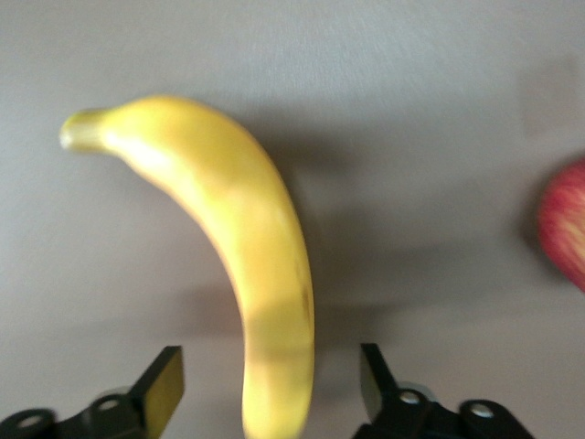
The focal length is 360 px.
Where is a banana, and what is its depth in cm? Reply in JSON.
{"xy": [186, 146], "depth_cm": 12.7}
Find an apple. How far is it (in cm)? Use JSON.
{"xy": [561, 208], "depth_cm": 14.4}
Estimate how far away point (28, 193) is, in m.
0.170
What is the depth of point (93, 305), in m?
0.187
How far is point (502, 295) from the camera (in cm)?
17.2
